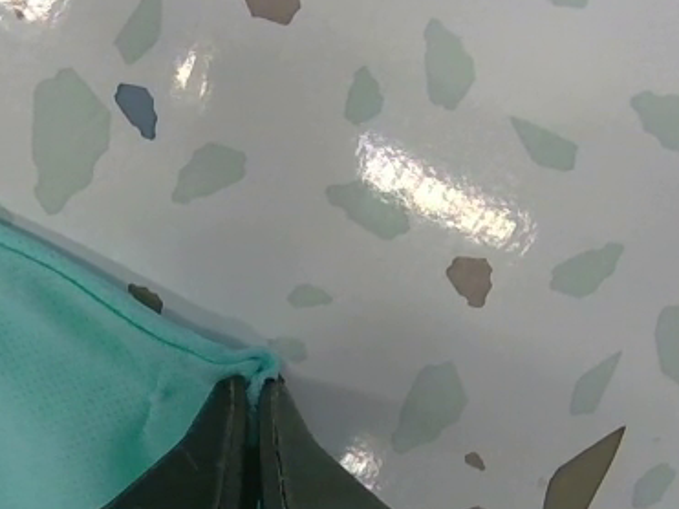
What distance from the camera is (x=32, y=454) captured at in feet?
0.476

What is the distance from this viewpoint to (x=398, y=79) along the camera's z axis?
0.457 ft

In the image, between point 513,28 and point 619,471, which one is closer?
point 513,28

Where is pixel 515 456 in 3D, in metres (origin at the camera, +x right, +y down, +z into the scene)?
(0.038, 0.044, 0.157)

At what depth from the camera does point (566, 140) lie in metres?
0.144

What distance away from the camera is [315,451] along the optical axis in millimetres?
104

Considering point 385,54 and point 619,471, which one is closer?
point 385,54

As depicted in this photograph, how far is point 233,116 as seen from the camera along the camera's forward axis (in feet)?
0.453

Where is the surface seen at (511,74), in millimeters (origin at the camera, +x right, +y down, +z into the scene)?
(32, -33, 141)

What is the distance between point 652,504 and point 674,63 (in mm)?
92

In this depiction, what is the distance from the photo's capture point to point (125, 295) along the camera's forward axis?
0.143 metres

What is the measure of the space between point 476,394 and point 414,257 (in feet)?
0.107

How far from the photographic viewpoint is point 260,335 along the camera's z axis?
147 mm

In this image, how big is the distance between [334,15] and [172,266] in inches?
2.22

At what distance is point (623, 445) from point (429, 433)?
4.2 cm

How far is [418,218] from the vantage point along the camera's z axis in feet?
0.475

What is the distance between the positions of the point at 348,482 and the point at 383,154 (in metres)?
0.069

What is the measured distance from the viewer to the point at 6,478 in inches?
5.76

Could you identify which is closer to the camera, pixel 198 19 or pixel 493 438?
pixel 198 19

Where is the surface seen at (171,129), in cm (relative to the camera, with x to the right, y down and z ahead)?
(-3.2, -2.4, 13.7)

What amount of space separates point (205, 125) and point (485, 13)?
0.181ft
